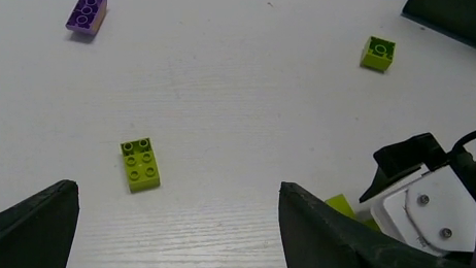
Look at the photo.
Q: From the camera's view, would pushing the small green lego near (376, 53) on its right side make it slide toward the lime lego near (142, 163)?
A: yes
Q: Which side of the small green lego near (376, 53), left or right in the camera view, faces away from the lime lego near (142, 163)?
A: right
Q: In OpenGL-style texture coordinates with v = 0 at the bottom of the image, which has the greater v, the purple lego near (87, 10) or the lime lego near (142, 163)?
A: the purple lego
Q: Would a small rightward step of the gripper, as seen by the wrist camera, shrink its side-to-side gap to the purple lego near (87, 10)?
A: no
